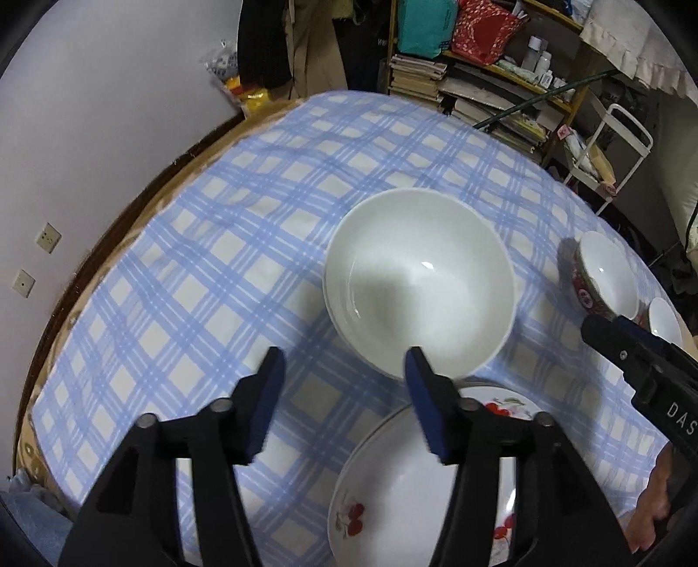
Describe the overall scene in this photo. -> A table with a blue and white checked cloth holds several pieces of white crockery, some with printed decoration. Black gripper fingers reach in from the bottom, and a hand is visible at the right edge. Behind the table are a cluttered shelf and a plain wall with outlets.
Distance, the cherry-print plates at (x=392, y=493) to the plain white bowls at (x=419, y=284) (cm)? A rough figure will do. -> 17
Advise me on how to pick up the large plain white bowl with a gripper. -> Pinch its rim gently with one finger inside and one outside, then lift it slowly and level.
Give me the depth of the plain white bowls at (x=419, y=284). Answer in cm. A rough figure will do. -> 21
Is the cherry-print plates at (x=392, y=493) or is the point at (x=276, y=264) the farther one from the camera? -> point at (x=276, y=264)
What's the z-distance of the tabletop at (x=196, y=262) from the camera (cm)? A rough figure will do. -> 24
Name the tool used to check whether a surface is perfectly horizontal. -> A spirit level
